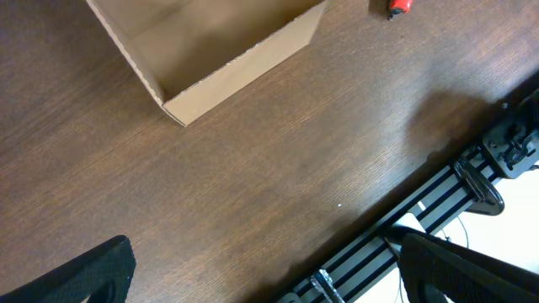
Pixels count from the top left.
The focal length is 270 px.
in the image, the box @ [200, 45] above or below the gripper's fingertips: above
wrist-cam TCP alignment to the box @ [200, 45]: 9 cm left, 4 cm up
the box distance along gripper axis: 30 cm
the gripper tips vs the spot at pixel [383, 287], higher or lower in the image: higher
